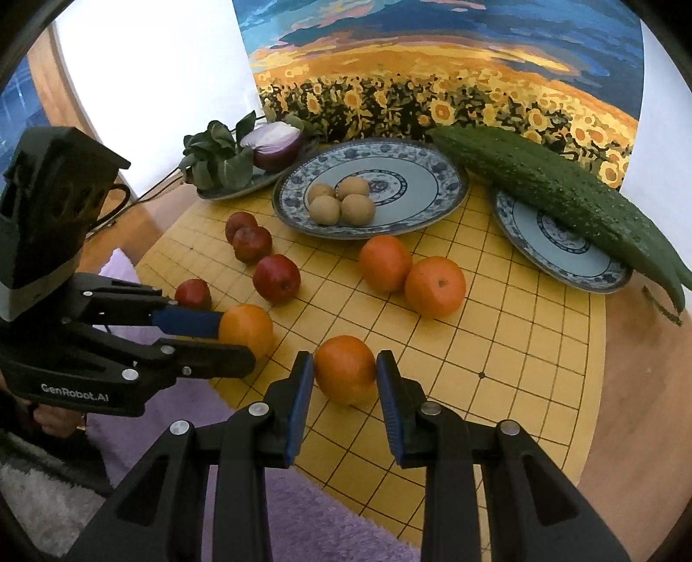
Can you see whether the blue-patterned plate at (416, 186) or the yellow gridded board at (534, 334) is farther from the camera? The blue-patterned plate.
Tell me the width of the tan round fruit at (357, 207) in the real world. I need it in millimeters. 24 mm.
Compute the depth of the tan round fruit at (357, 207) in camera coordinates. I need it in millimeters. 182 mm.
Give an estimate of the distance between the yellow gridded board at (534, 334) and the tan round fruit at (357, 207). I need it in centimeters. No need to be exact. 15 cm.
